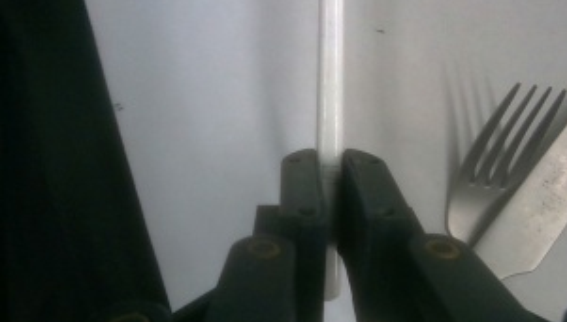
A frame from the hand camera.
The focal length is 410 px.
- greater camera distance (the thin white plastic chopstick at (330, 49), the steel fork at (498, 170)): the steel fork
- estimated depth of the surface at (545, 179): 142mm
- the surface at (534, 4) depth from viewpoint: 147mm
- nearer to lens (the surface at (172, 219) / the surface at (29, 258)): the surface at (172, 219)
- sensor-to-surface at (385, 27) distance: 146mm
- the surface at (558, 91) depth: 149mm
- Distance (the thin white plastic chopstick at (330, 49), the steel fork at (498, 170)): 88mm
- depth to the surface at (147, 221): 147mm
